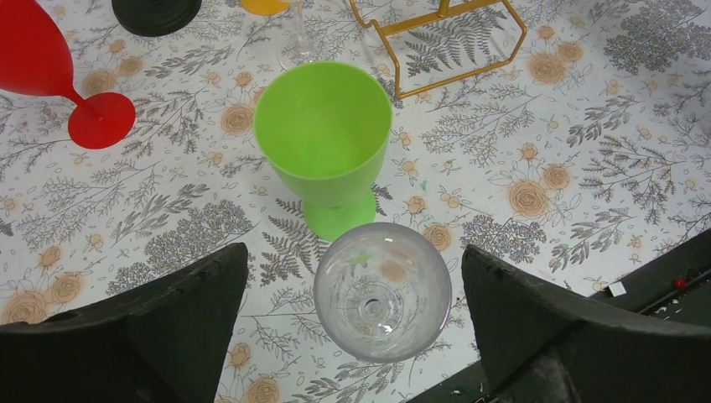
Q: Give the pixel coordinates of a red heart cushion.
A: No red heart cushion visible.
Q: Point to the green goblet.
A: <322, 134>
